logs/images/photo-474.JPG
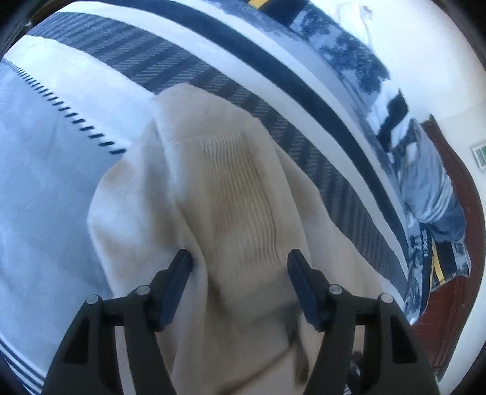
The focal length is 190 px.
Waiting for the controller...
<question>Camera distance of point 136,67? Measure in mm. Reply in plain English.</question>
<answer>The z-distance from the camera to point 136,67 is 143 millimetres.</answer>
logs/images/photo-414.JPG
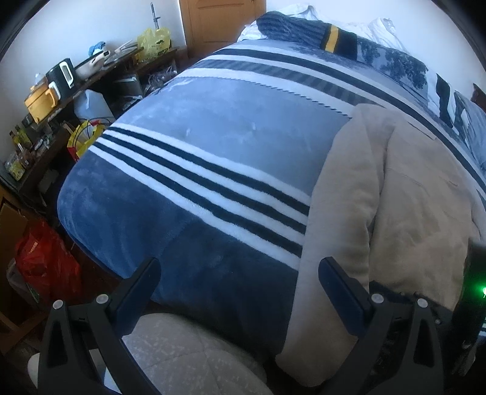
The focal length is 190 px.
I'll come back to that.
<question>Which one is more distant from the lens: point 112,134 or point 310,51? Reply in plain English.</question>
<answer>From the camera's viewpoint, the farther of point 112,134 and point 310,51 is point 310,51.</answer>
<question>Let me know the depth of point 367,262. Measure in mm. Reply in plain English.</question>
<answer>From where the picture was taken, point 367,262 is about 153 millimetres away.</answer>
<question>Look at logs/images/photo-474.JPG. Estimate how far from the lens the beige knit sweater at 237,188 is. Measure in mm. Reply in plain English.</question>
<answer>Along the camera's viewing axis, the beige knit sweater at 237,188 is 135 millimetres out.</answer>
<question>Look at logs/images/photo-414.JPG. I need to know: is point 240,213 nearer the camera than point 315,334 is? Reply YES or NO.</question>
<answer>NO</answer>
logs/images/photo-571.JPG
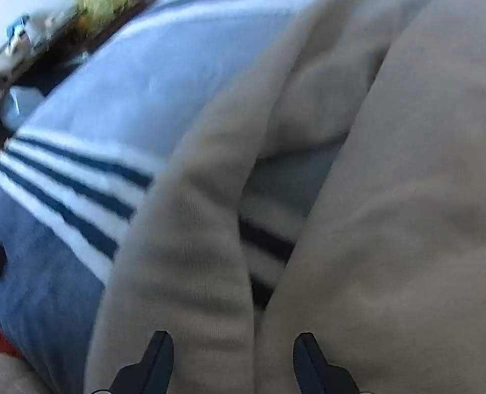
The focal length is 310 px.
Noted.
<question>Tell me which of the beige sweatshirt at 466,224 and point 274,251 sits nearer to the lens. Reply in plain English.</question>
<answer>For the beige sweatshirt at 466,224 versus point 274,251, closer to the camera is the beige sweatshirt at 466,224.</answer>
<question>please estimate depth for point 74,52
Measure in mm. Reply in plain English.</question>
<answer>Measured from the camera, point 74,52 is 1199 millimetres away.</answer>
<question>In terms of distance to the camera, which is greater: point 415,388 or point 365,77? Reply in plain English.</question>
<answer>Comparing how far point 415,388 and point 365,77 are from the camera, the farther is point 365,77.</answer>
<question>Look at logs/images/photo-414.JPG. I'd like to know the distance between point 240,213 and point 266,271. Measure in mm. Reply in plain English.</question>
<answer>As the crow flies, point 240,213 to point 266,271 is 70 millimetres.</answer>
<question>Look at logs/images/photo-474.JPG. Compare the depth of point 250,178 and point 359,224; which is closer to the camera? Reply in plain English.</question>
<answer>Point 250,178 and point 359,224 differ in depth, and the closer of them is point 250,178.</answer>
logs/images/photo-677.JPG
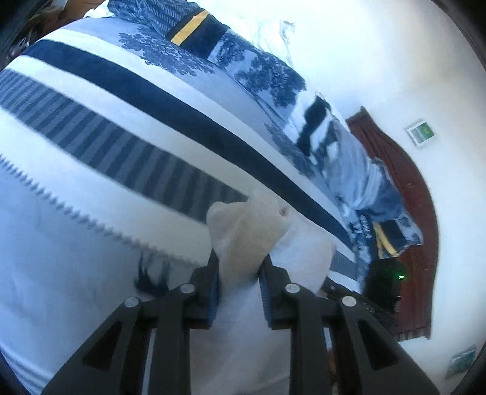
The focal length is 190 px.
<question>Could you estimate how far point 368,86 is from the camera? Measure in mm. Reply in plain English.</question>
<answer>Point 368,86 lies at roughly 1327 millimetres from the camera.</answer>
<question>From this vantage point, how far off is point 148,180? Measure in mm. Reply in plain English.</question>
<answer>The camera is separated from point 148,180 by 272 millimetres.</answer>
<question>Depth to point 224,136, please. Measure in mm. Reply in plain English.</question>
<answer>The picture puts point 224,136 at a depth of 442 millimetres.</answer>
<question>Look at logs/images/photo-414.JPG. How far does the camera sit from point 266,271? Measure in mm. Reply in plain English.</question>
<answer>Relative to the camera, point 266,271 sits at a depth of 179 millimetres.</answer>
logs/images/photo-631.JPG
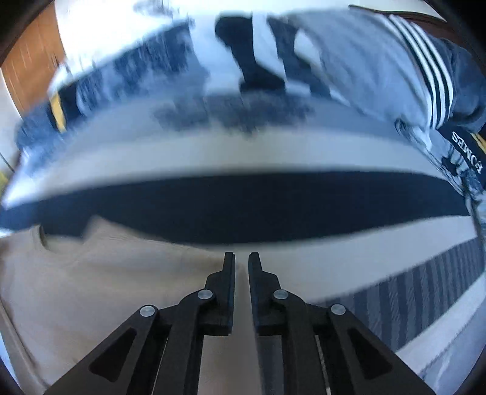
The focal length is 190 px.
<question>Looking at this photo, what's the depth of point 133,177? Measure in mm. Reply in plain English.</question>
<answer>The range from the camera to point 133,177 is 237 millimetres.</answer>
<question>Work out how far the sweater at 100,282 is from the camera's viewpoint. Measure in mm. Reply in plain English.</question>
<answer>The camera depth at the sweater at 100,282 is 159 millimetres.</answer>
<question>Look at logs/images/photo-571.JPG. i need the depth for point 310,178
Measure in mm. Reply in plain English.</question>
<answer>Point 310,178 appears at a camera distance of 158 millimetres.</answer>
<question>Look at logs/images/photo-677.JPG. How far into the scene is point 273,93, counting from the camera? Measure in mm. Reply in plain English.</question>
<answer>In camera coordinates, point 273,93 has a depth of 657 millimetres.</answer>
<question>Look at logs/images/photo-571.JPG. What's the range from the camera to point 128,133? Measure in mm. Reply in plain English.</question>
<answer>Point 128,133 has a depth from the camera of 254 millimetres.</answer>
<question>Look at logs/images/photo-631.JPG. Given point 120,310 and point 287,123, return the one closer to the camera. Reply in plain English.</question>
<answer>The nearer to the camera, of point 120,310 and point 287,123, is point 120,310.</answer>
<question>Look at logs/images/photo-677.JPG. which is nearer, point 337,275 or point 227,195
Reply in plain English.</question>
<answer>The nearer to the camera, of point 337,275 and point 227,195, is point 227,195.</answer>
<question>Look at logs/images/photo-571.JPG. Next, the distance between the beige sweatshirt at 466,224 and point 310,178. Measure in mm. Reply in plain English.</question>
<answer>Between the beige sweatshirt at 466,224 and point 310,178, the distance is 81 millimetres.</answer>
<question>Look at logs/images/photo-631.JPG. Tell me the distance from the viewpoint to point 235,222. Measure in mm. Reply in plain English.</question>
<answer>Seen from the camera, point 235,222 lies at a depth of 199 millimetres.</answer>
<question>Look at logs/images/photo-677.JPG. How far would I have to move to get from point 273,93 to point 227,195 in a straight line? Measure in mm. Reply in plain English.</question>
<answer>As the crow flies, point 273,93 to point 227,195 is 540 millimetres.</answer>
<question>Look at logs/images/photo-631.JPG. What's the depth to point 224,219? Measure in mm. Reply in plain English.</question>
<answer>Judging by eye, point 224,219 is 201 millimetres from the camera.</answer>
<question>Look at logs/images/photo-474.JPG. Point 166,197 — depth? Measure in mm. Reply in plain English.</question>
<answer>Along the camera's viewing axis, point 166,197 is 122 millimetres out.</answer>
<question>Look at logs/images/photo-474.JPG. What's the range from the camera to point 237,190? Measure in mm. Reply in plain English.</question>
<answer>Point 237,190 is at a depth of 135 millimetres.</answer>
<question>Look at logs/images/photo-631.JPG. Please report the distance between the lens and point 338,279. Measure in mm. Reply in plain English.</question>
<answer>Point 338,279 appears at a camera distance of 161 millimetres.</answer>
